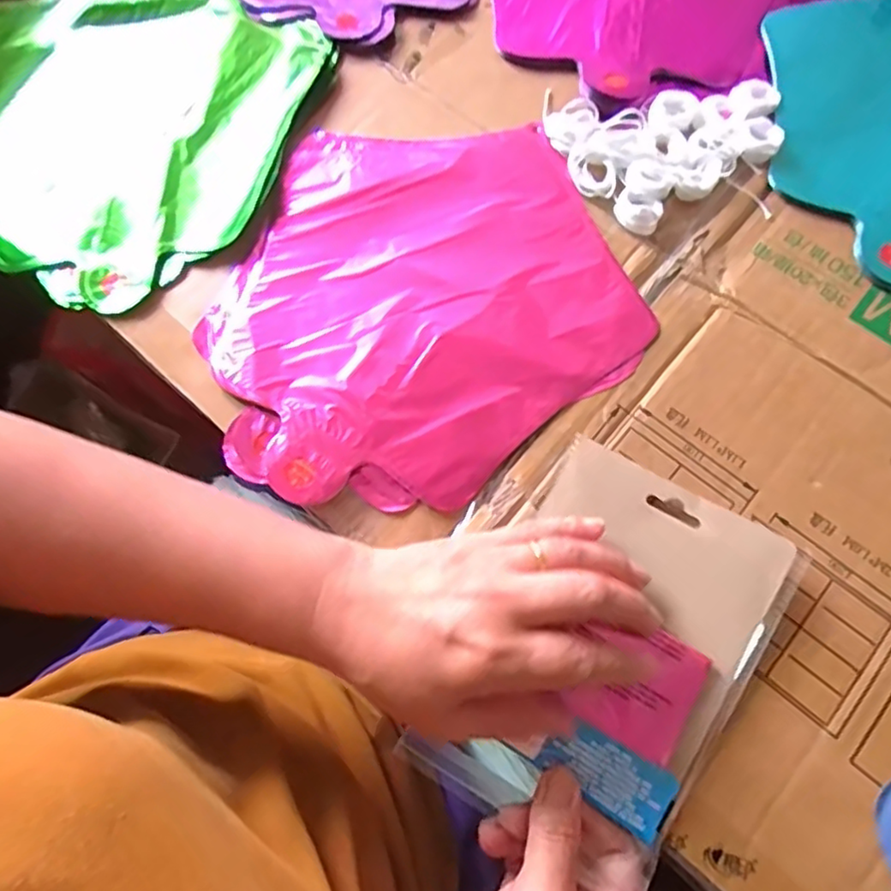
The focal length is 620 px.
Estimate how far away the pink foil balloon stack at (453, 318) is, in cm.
35.7
